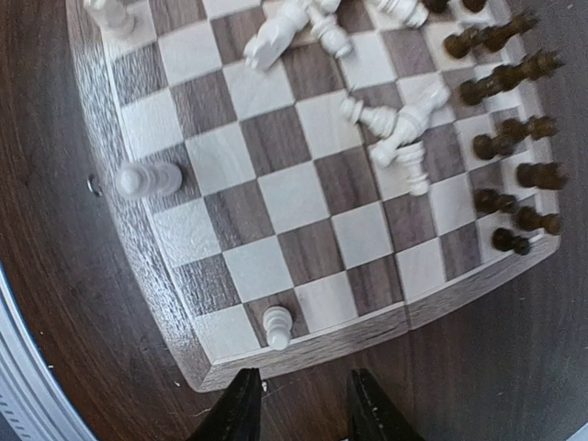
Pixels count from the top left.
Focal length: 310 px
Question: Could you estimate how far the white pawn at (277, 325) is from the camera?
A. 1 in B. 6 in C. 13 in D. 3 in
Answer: B.

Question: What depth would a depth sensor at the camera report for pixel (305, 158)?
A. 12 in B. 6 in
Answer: B.

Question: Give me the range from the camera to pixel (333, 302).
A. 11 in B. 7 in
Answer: B.

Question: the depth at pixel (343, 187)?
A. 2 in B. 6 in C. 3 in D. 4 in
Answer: B.

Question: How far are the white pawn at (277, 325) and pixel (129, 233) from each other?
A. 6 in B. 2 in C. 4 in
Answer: C.

